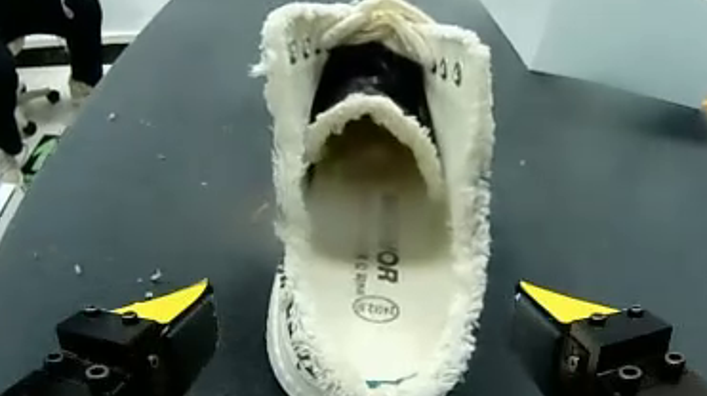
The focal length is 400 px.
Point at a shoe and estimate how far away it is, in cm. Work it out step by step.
Pixel: (393, 117)
Opposite edges: (278, 214), (489, 204)
Size in the image = sqrt((489 - 278)^2 + (214 - 204)^2) = 211 px
Real size: about 7.3 cm
Depth = focal length * real size / size in the image = 400 * 7.3 / 211 = 13.8 cm
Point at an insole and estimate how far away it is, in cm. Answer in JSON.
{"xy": [380, 278], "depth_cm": 14.8}
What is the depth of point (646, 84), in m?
0.378
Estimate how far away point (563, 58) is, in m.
0.361
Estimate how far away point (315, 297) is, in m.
0.129
